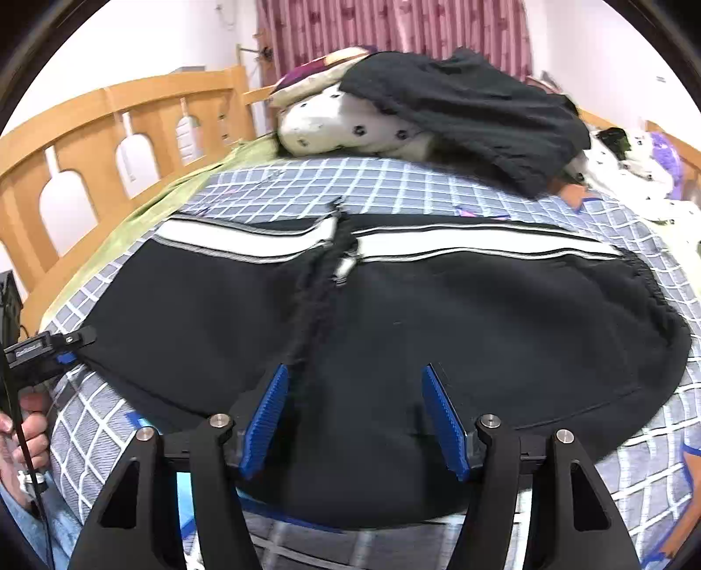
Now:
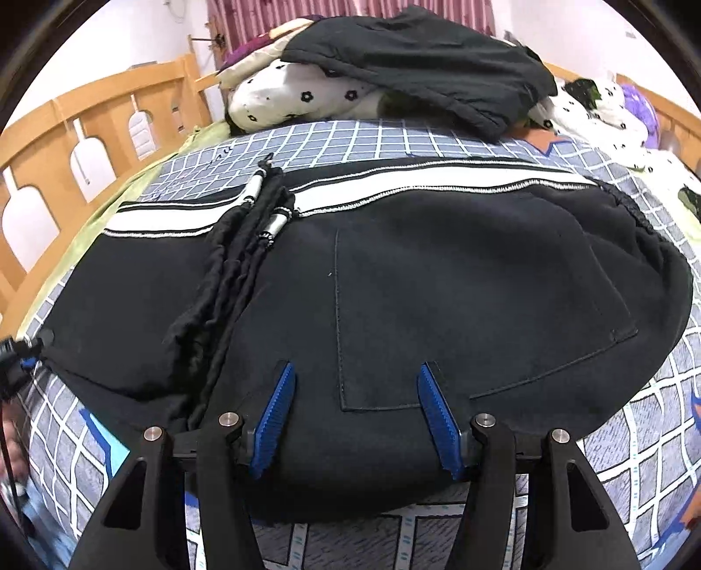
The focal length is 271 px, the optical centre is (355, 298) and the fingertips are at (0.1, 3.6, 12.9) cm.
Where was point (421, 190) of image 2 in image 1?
[471, 252]
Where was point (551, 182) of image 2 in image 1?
[582, 252]
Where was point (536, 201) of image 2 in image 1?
[567, 270]
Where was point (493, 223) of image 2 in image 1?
[530, 287]
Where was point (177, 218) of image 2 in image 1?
[237, 241]
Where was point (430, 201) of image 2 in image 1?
[478, 262]
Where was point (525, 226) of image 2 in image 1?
[557, 291]
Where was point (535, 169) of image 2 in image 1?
[569, 236]
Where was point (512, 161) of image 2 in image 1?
[550, 227]
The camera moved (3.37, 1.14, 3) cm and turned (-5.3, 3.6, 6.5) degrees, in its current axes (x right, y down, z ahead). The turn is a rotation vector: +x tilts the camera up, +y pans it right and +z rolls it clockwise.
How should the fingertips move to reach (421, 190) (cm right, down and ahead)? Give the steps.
In image 1: (471, 252)
Lens distortion: too large to triangulate
Estimated depth: about 19.6 cm
Right of the camera: about 5.2 cm
Down from the camera: about -8.4 cm
Offset = (right, down, depth) - fingertips = (5.2, -8.4, 19.6) - (0.1, 3.6, 12.9) = (5.1, -12.0, 6.7) cm
Between the fingers? no
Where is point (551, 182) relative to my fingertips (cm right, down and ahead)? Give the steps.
In image 1: (582, 252)
Lens distortion: too large to triangulate
Estimated depth: about 17.0 cm
Right of the camera: about 16.7 cm
Down from the camera: about -9.9 cm
Offset = (right, down, depth) - fingertips = (16.7, -9.9, 17.0) - (0.1, 3.6, 12.9) = (16.6, -13.5, 4.1) cm
Between the fingers? no
